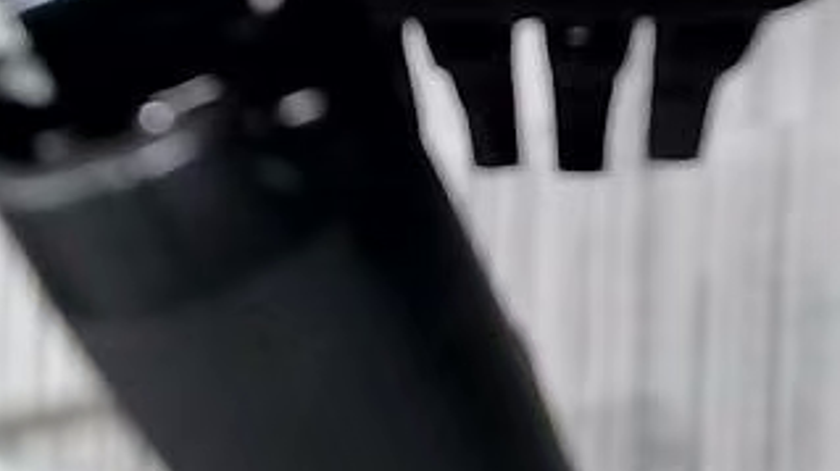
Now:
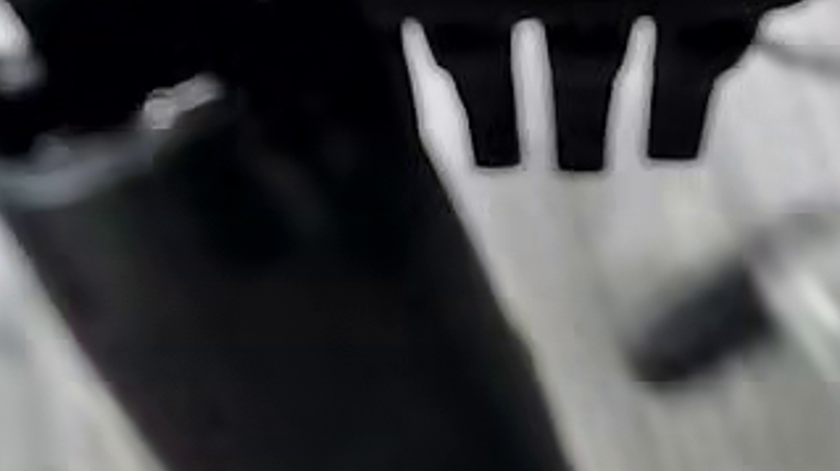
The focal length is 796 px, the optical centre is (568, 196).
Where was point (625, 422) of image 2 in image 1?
out of view
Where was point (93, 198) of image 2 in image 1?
on the gripper
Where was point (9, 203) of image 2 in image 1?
on the gripper
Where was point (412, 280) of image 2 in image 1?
on the gripper
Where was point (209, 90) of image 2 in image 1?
on the gripper
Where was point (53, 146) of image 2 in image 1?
on the gripper
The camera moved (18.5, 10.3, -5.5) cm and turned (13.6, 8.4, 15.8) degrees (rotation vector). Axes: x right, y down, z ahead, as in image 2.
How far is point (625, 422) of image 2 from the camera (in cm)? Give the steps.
In image 1: out of view, so can't triangulate
Depth by eye ~ 62.8 cm
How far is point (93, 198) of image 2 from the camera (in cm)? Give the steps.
In image 1: it moves with the camera, so can't triangulate
Depth by eye ~ 4.3 cm
